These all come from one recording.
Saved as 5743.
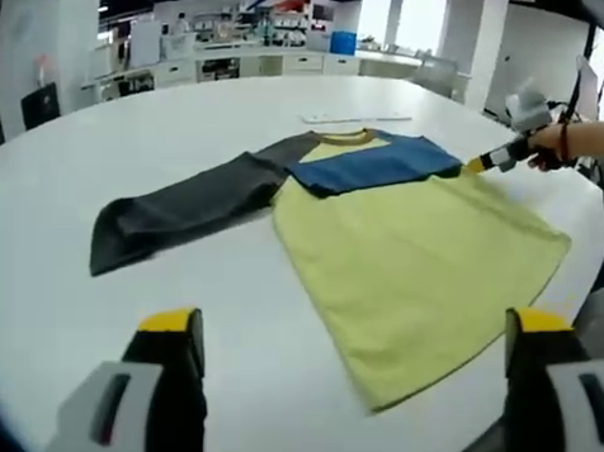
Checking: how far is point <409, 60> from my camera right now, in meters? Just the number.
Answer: 2.983
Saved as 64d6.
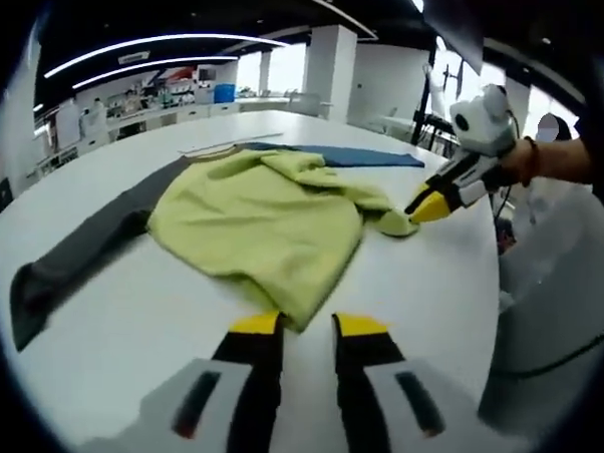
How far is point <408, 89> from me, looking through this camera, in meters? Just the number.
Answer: 3.639
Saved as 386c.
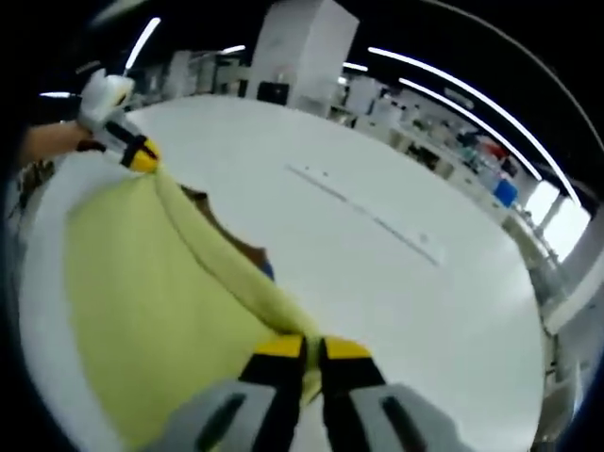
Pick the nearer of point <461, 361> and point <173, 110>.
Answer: point <461, 361>
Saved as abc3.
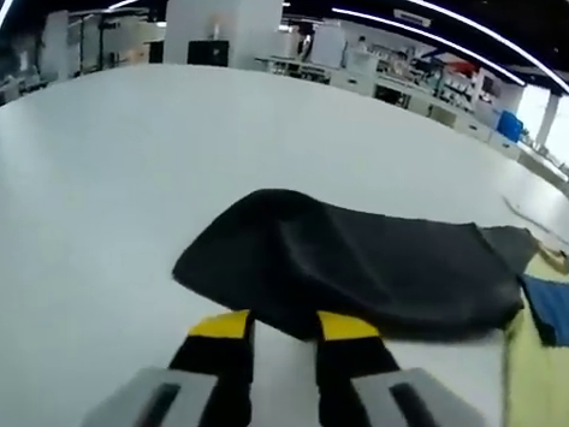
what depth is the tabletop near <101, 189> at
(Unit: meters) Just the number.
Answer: 0.195
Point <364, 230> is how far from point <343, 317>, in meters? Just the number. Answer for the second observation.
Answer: 0.126
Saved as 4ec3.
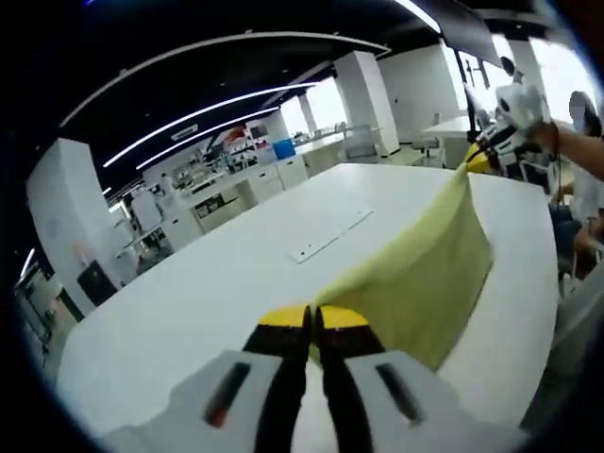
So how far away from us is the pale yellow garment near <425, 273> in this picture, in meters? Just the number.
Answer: 0.140
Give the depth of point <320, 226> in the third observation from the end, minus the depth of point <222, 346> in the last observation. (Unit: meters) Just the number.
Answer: -0.071
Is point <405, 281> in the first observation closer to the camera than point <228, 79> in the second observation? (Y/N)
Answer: Y
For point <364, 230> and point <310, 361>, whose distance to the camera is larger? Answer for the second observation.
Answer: point <364, 230>
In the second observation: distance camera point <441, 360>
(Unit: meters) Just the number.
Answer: 0.100
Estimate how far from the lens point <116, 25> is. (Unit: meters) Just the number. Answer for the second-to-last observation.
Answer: 3.371
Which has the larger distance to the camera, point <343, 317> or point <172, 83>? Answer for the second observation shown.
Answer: point <172, 83>
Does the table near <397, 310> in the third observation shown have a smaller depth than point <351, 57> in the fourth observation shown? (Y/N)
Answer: Y
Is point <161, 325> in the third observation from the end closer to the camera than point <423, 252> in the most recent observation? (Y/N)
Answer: Y
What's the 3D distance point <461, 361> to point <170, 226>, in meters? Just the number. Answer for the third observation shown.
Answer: 0.347
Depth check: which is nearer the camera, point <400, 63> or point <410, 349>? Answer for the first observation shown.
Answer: point <410, 349>
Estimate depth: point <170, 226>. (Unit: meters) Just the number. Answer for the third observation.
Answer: 0.170
